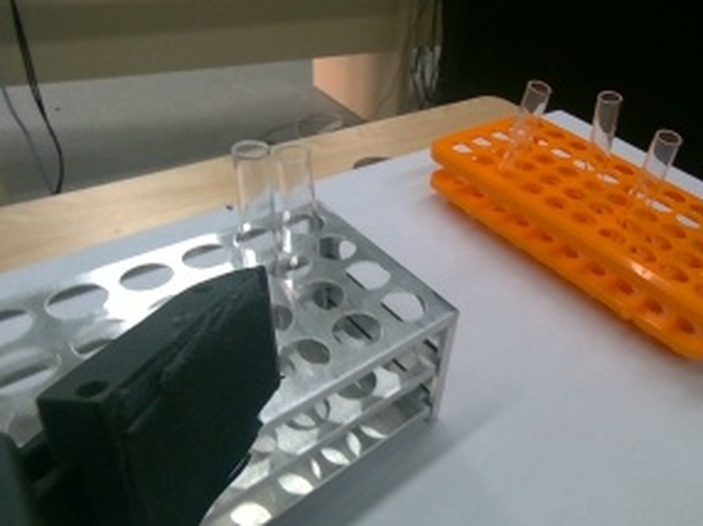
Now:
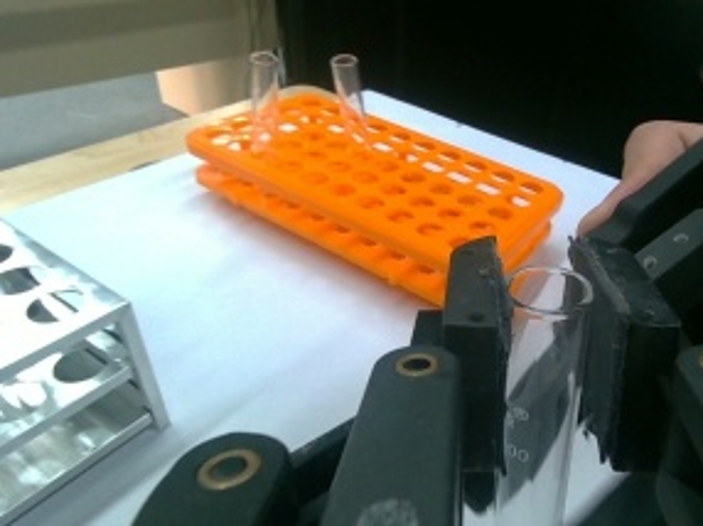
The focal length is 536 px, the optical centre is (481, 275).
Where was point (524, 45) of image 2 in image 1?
[686, 74]
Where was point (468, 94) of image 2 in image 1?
hidden
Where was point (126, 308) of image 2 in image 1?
[455, 316]
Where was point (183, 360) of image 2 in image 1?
hidden
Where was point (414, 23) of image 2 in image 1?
[572, 39]
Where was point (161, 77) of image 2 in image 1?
[316, 63]
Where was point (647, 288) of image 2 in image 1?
on the gripper
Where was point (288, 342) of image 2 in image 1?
[527, 358]
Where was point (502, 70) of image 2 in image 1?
[657, 96]
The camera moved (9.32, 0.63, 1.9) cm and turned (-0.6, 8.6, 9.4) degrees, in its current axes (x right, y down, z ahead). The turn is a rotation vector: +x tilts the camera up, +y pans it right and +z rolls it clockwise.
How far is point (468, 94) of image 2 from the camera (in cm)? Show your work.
In image 1: hidden, so can't triangulate
Depth ≈ 128.1 cm
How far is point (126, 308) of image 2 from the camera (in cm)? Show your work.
In image 1: (455, 316)
Lens distortion: small
With the camera's turn undone = (455, 316) rotated by (0.6, -8.6, -9.4) degrees = (380, 321)
Parallax in x = 380 − 126 = 254 px
Pixels from centre = 380 − 481 = -101 px
Depth = (focal length × move right − pixels from centre × move ahead) / parallax = (536 × 9.32 − (-101) × 1.9) / 254 = (4995.52 − (-191.9)) / 254 = 5187.42 / 254 = 20.4 cm
